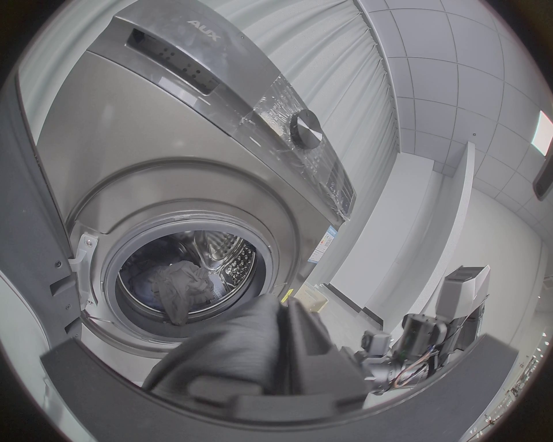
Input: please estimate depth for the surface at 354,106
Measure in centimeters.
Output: 100.8 cm
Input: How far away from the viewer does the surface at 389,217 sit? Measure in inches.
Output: 81.5 in
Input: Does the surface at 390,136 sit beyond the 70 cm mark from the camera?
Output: Yes
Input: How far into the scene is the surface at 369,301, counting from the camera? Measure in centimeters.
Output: 197.2 cm
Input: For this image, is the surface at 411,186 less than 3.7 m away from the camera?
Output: Yes
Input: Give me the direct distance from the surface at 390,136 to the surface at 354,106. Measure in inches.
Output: 51.1 in
